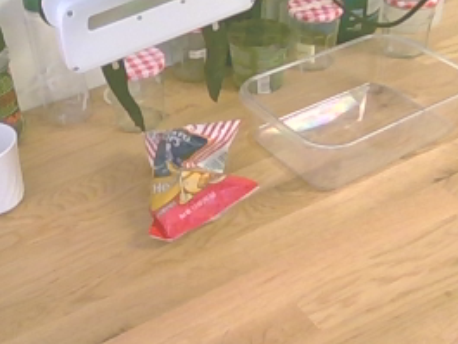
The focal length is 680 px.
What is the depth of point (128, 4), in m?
0.627
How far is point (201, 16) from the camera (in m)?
0.661
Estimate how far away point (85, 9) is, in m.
0.610
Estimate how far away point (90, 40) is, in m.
0.630
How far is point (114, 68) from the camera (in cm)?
66.6
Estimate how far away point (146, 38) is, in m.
0.652
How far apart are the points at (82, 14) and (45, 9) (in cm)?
3.3
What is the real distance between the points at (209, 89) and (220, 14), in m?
0.098
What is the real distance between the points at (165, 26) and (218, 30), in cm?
6.3
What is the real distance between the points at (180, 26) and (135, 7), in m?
0.051
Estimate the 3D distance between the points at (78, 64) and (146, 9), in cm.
8.1
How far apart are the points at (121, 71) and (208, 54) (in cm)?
9.3
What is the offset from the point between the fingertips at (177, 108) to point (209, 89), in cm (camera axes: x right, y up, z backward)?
3.6, 2.1, -0.3
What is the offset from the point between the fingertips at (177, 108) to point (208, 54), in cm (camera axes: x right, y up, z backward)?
3.2, 5.2, 3.9
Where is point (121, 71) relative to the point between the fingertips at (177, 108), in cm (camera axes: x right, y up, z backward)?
-5.4, 3.1, 6.8
